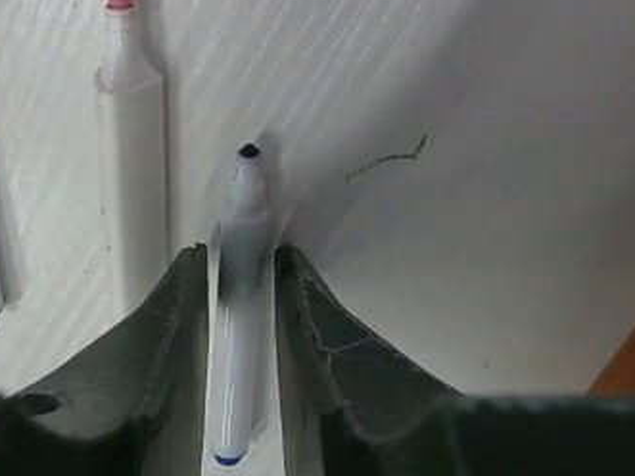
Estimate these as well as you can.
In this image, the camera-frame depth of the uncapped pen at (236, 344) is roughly 0.16 m.
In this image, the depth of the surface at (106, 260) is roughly 0.16 m.
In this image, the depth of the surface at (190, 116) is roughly 0.14 m.
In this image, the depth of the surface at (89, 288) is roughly 0.17 m.
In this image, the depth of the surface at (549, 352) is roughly 0.15 m.
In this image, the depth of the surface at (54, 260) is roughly 0.16 m.
